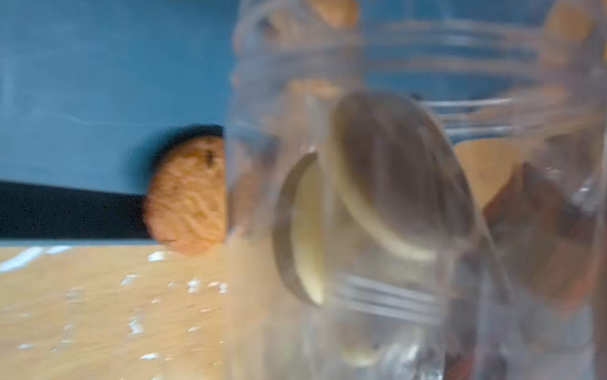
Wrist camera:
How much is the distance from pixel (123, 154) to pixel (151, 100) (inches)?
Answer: 0.8
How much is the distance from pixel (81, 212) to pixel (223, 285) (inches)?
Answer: 4.4
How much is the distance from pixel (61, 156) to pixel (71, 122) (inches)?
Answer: 0.4
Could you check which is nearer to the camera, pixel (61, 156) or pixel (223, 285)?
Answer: pixel (61, 156)
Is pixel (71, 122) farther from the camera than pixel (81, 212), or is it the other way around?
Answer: pixel (81, 212)
